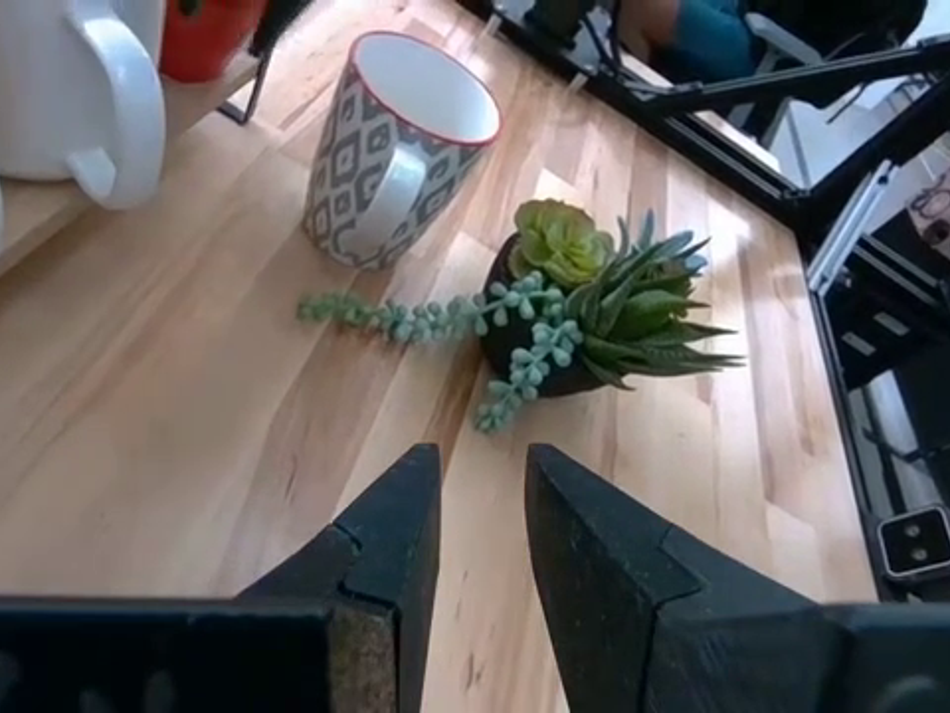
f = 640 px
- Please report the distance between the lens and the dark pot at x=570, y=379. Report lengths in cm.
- I'd estimate 33.8 cm.
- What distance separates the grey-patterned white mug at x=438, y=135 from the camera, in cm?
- 29.4 cm, roughly.
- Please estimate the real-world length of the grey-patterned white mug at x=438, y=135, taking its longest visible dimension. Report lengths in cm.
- My estimate is 12.2 cm.
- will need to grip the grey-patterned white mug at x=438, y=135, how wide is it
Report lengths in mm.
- 75 mm, roughly.
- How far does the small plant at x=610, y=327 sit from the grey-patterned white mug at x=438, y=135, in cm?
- 12.2 cm
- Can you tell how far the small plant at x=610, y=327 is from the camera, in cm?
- Depth: 31.0 cm.
